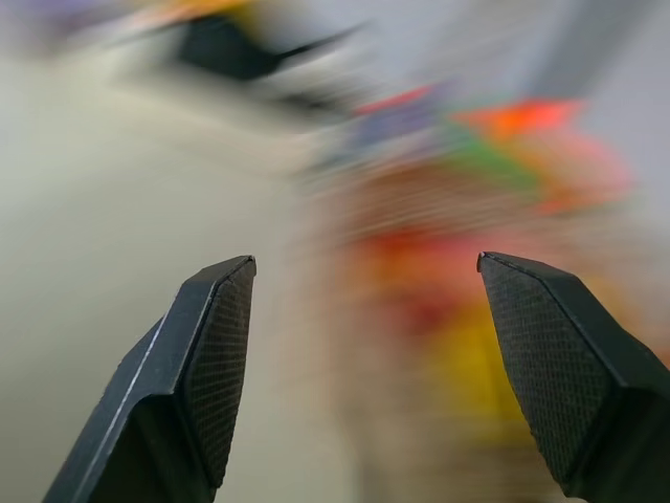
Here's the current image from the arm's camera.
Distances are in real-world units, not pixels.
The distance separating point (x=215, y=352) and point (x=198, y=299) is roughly one centimetre.
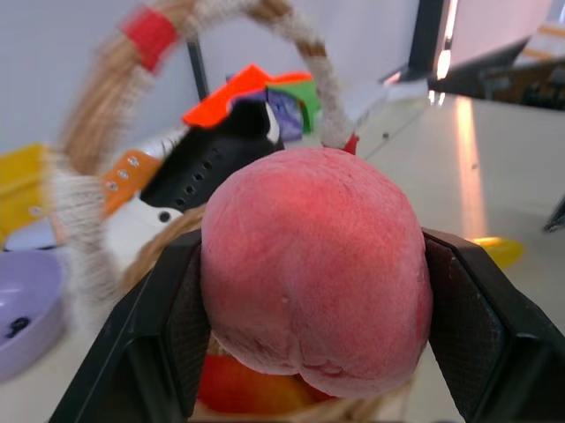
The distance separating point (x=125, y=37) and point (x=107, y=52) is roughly one centimetre.
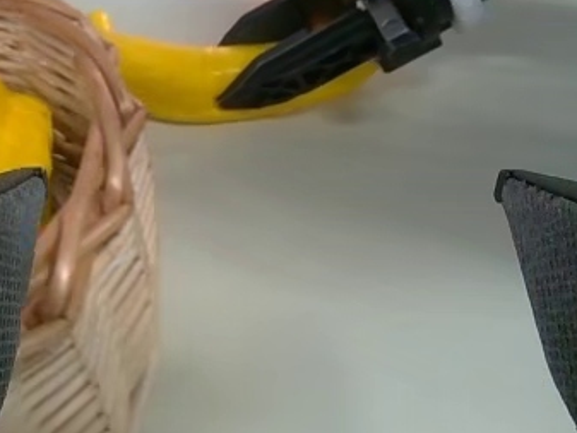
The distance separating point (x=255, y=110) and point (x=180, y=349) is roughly twelve centimetres.
